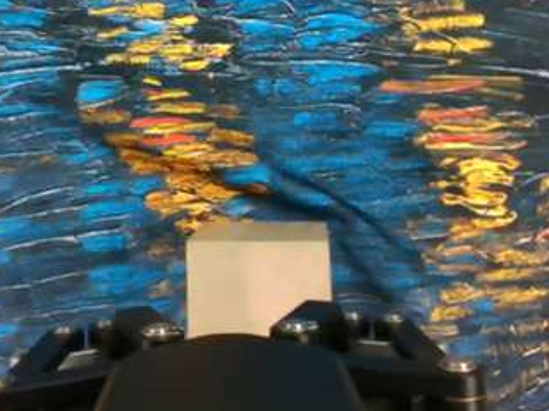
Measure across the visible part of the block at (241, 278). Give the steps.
Real size ≈ 5.8 cm
Endpoints: (188, 280), (329, 276)
Size in the image = √((329 - 188)² + (280 - 276)²) = 141 px
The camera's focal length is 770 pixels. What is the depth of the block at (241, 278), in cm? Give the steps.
Depth = focal length × real size / size in the image = 770 × 5.8 / 141 = 31.7 cm
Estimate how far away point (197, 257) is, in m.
0.324
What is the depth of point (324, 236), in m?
0.331
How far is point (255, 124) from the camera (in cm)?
38.2
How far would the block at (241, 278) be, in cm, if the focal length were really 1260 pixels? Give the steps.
Depth = focal length × real size / size in the image = 1260 × 5.8 / 141 = 51.8 cm
